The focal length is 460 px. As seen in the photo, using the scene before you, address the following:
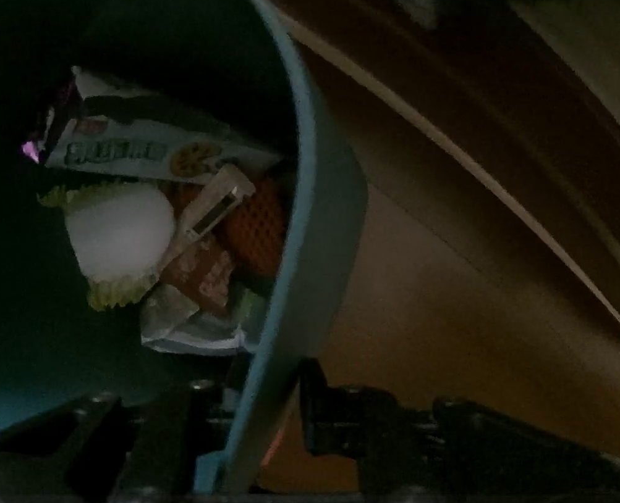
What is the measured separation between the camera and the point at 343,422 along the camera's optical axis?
98 mm

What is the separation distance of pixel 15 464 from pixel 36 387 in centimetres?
15.9

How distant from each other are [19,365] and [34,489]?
169mm

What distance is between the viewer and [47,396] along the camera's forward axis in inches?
7.42

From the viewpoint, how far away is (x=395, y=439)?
76mm

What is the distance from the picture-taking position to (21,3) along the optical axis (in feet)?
0.368

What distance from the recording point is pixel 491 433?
0.078 m

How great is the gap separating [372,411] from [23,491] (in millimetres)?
68

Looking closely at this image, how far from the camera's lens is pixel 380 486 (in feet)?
0.199

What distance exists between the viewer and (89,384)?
0.670ft

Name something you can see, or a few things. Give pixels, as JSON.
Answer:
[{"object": "white foam fruit sleeve", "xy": [120, 232]}, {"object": "printed snack packet", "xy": [159, 147]}]

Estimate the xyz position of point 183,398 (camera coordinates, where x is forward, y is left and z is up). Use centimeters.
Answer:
(9.2, 2.7, -3.1)

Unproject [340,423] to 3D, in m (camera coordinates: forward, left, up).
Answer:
(0.098, -0.007, -0.038)

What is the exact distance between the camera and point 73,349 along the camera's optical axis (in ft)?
0.675

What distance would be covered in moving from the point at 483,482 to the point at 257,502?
3.8 centimetres
